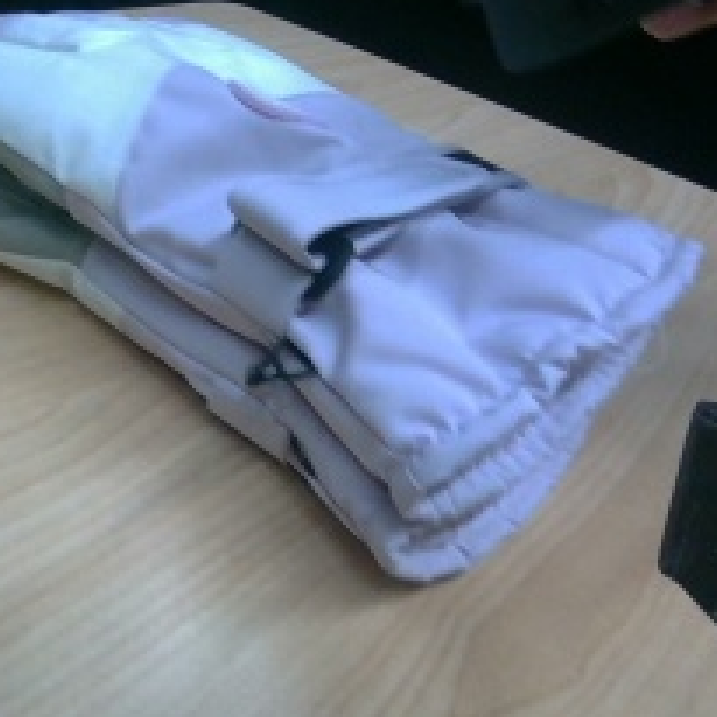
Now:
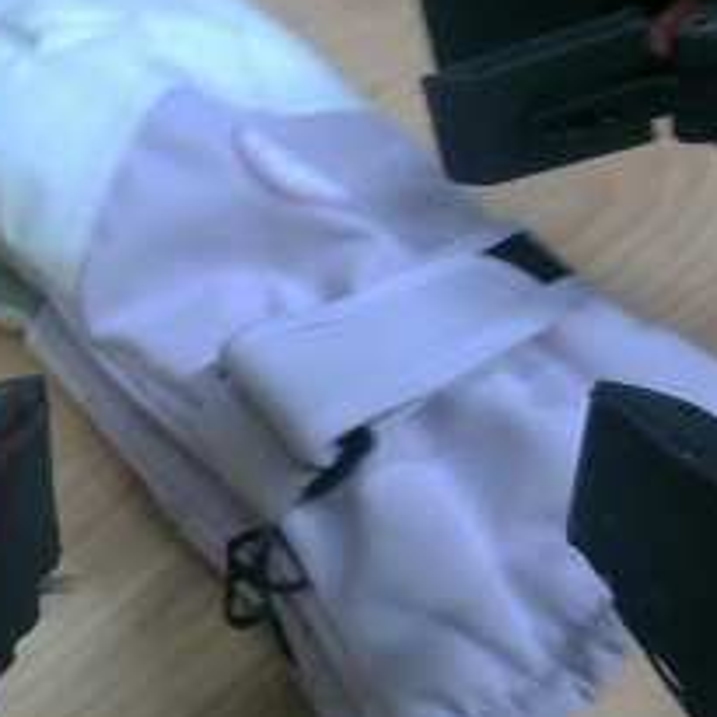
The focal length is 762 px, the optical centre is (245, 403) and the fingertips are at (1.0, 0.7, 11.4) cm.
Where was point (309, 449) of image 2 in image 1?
[300, 246]
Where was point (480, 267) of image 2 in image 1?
[433, 160]
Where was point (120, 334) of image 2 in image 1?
[152, 227]
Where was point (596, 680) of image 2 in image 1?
[546, 388]
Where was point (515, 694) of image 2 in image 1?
[484, 408]
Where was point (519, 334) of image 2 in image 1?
[464, 186]
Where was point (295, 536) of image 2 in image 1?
[299, 337]
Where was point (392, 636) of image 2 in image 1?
[381, 383]
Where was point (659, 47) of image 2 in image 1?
out of view
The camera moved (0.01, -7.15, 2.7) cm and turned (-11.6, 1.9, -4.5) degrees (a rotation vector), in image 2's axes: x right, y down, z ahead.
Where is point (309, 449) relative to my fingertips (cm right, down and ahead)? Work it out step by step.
In image 1: (300, 246)
Lens distortion: small
Corrected for the turn = (300, 246) rotated by (11.6, -1.9, 4.5) degrees = (297, 81)
Disparity in y = 81 - 449 = -368 px
Pixels from centre = 81 - 403 = -322 px
Depth = (focal length · move down - pixels from centre · move ahead) / disparity = (762 · (-7.15) - (-322) · 2.7) / (-368) = (-5448.3 - (-869.4)) / (-368) = -4578.9 / (-368) = 12.4 cm
Right of the camera = (x - centre x) · depth / focal length = (309 - 245) · 12.4 / 762 = 1.0 cm
Down from the camera = (y - centre y) · depth / focal length = (449 - 403) · 12.4 / 762 = 0.7 cm
Offset = (right, down, depth) - fingertips = (1.0, 0.7, 12.4) - (1.0, 0.7, 11.4) = (0.0, 0.0, 1.0) cm
Between the fingers? maybe
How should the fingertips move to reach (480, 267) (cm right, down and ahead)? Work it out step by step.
In image 1: (433, 160)
Lens distortion: small
Corrected for the turn = (433, 160) rotated by (11.6, -1.9, 4.5) degrees = (448, -5)
Disparity in y = -5 - 267 = -272 px
Pixels from centre = -5 - 403 = -408 px
Depth = (focal length · move down - pixels from centre · move ahead) / disparity = (762 · (-7.15) - (-408) · 2.7) / (-272) = (-5448.3 - (-1101.6)) / (-272) = -4346.7 / (-272) = 16.0 cm
Right of the camera = (x - centre x) · depth / focal length = (480 - 245) · 16.0 / 762 = 4.9 cm
Down from the camera = (y - centre y) · depth / focal length = (267 - 403) · 16.0 / 762 = -2.9 cm
Offset = (right, down, depth) - fingertips = (4.9, -2.9, 16.0) - (1.0, 0.7, 11.4) = (3.9, -3.6, 4.6) cm
Between the fingers? no
